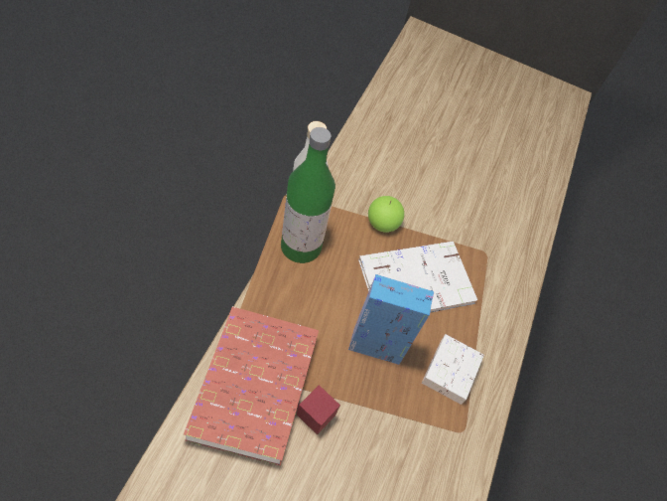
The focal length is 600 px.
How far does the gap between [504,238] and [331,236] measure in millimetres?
357

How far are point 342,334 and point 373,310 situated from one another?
16.4cm

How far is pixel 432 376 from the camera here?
3.261 ft

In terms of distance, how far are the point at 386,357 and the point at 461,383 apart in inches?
5.17

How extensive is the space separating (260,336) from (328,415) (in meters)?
0.170

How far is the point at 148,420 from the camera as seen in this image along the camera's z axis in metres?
1.672

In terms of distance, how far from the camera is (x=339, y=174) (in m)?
1.232

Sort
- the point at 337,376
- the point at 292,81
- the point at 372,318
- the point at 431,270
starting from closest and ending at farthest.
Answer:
1. the point at 372,318
2. the point at 337,376
3. the point at 431,270
4. the point at 292,81

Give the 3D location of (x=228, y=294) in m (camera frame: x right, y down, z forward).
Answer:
(-0.324, 0.137, 1.903)

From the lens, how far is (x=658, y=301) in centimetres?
211.7

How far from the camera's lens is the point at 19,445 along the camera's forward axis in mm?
1600

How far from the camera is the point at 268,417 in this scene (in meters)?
0.918

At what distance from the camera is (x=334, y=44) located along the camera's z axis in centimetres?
259.7

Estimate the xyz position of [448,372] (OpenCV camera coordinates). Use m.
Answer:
(0.193, 0.204, 1.002)

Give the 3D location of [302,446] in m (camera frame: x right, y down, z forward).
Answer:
(-0.048, 0.302, 0.936)

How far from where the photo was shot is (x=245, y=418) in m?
0.912

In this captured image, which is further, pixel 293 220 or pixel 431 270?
pixel 431 270

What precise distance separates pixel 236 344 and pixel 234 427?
13.2 centimetres

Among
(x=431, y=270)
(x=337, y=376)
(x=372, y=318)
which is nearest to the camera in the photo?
(x=372, y=318)

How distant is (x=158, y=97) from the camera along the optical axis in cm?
229.0

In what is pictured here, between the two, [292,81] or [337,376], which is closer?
[337,376]

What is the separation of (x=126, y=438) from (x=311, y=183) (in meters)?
1.061

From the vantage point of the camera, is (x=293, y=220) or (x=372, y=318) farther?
(x=293, y=220)
